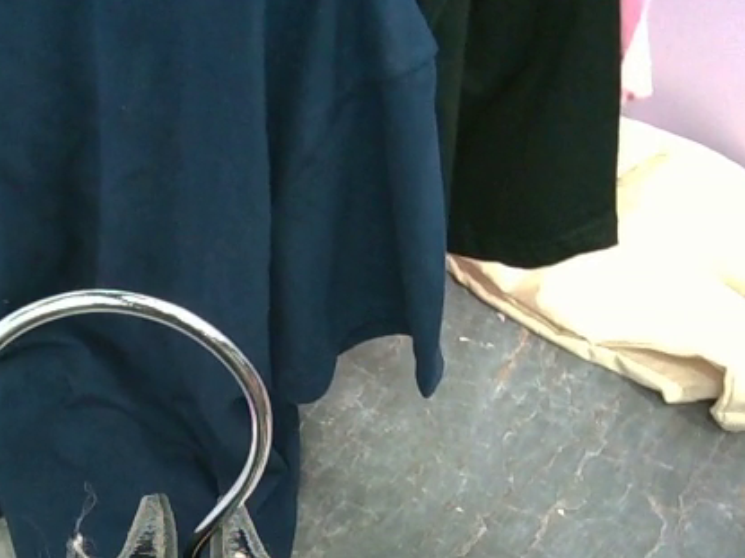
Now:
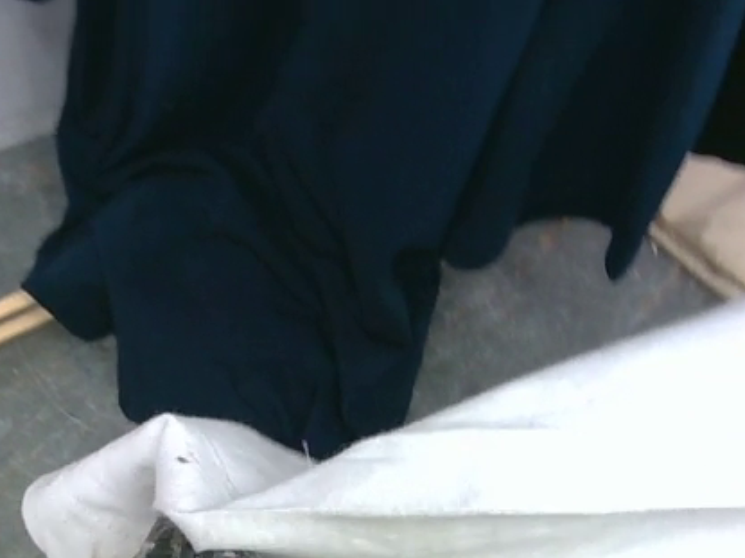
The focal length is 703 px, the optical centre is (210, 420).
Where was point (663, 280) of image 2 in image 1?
[515, 346]
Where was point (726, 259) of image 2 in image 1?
[562, 320]
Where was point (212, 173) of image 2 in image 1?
[68, 345]
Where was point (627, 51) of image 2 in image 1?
[362, 211]
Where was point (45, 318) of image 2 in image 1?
out of view
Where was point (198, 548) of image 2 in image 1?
moved
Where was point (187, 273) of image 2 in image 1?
[63, 443]
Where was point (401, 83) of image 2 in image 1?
[188, 261]
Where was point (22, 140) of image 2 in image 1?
out of view
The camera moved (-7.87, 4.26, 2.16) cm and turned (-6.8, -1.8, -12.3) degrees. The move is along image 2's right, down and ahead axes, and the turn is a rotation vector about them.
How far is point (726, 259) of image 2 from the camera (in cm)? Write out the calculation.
Same point in image 1: (562, 320)
Lens distortion: too large to triangulate
Depth ~ 58.9 cm
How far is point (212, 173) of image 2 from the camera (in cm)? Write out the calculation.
Same point in image 1: (68, 345)
Lens distortion: small
Without the rotation = (68, 345) rotated by (6.8, 1.8, 12.3) degrees = (116, 233)
Shift in x = 116 - 212 = -96 px
Pixels from centre = 116 - 210 = -94 px
Depth = (focal length * move right - pixels from centre * move ahead) / shift = (703 * (-7.87) - (-94) * 2.16) / (-96) = (-5532.61 - (-203.04)) / (-96) = -5329.57 / (-96) = 55.5 cm
